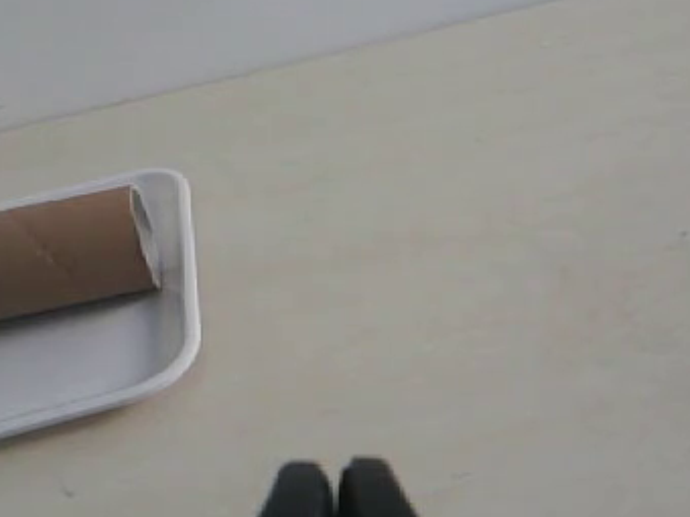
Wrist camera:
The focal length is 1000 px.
From the camera's viewpoint, the farther of point (660, 432) and point (224, 92) is point (224, 92).
The extra depth of point (319, 136) over point (569, 497) is 10 inches.
In this image, the depth of point (128, 258) is roughly 18 inches.
